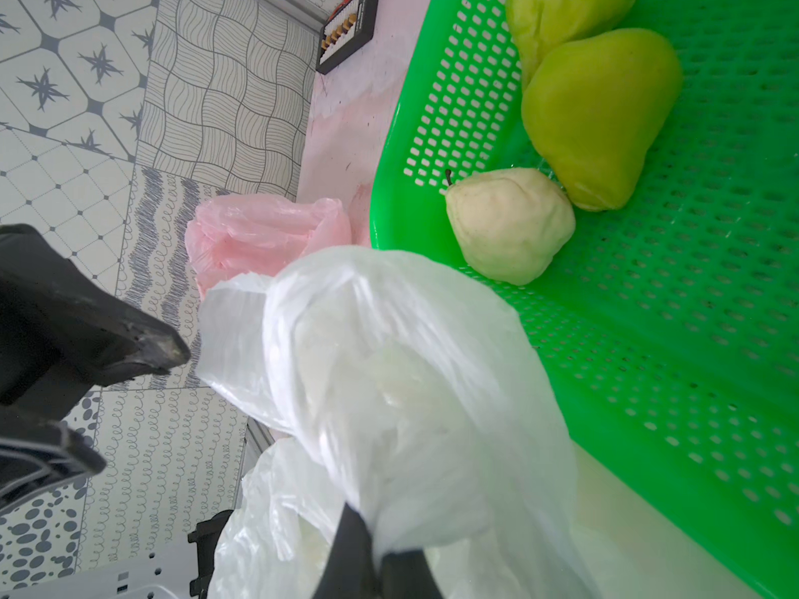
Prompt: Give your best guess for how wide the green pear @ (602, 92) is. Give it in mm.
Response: Approximately 70 millimeters

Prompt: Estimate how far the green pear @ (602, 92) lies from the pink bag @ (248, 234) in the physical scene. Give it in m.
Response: Approximately 0.336 meters

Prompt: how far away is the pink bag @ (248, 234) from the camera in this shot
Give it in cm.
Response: Approximately 38.7 centimeters

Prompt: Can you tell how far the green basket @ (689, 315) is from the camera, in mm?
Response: Approximately 182 millimeters

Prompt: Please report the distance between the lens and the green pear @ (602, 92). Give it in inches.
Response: Approximately 6.7 inches

